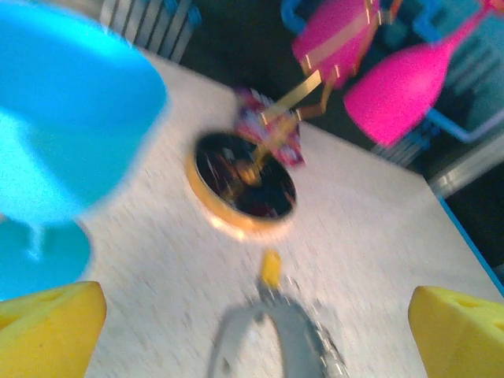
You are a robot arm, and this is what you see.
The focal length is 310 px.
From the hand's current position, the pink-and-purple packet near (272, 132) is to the right.
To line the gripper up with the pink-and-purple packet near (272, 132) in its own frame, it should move 2.3 cm right and 6.9 cm down.
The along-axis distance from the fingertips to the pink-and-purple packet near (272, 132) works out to 40.4 cm.
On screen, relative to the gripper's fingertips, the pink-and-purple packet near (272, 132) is higher.
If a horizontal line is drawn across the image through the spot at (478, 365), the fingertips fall above it.
